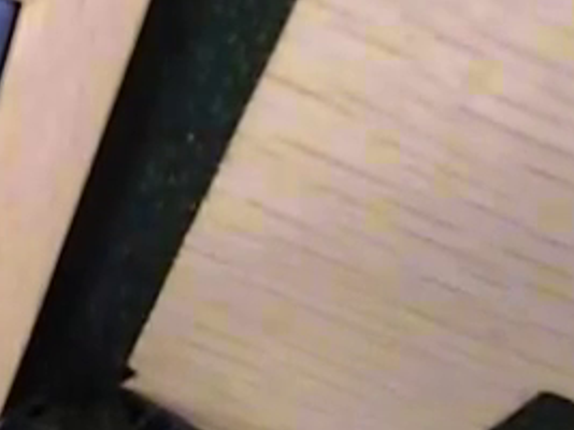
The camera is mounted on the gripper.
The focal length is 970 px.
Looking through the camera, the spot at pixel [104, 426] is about 11cm away.
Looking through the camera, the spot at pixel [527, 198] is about 11cm away.
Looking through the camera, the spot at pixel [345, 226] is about 11cm away.
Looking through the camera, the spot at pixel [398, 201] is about 11cm away.
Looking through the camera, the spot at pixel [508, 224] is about 11cm away.
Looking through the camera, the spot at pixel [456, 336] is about 11cm away.
